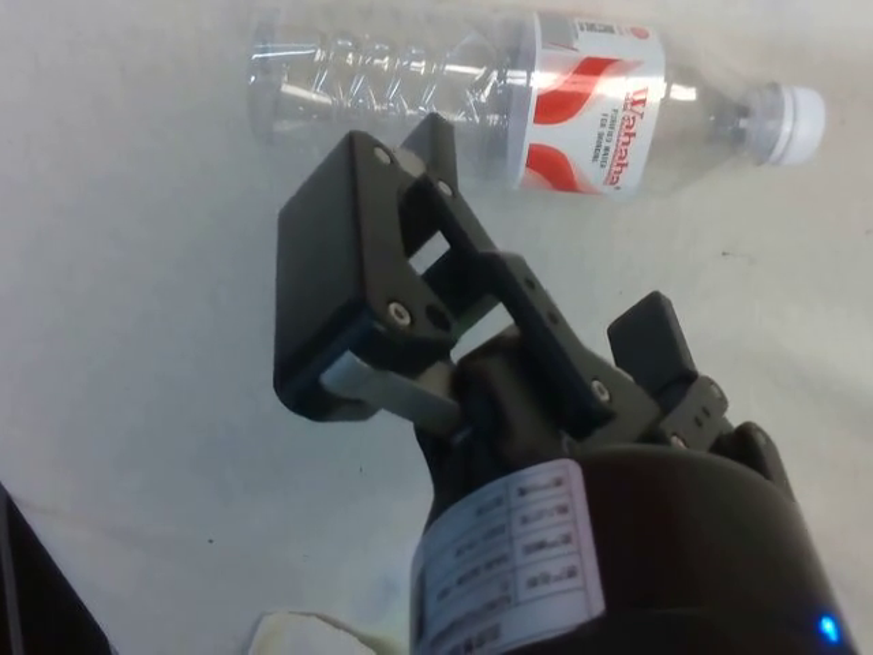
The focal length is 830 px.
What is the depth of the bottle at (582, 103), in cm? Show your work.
True size ≈ 22.4 cm
Endpoints: (250, 76), (824, 124)
Apparent size = sqrt((824 - 250)^2 + (124 - 76)^2) = 576 px
Distance from the camera = focal length * true size / apparent size = 830 * 22.4 / 576 = 32.3 cm
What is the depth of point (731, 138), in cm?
35.7
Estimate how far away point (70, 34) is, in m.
0.358
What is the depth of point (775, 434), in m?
0.498
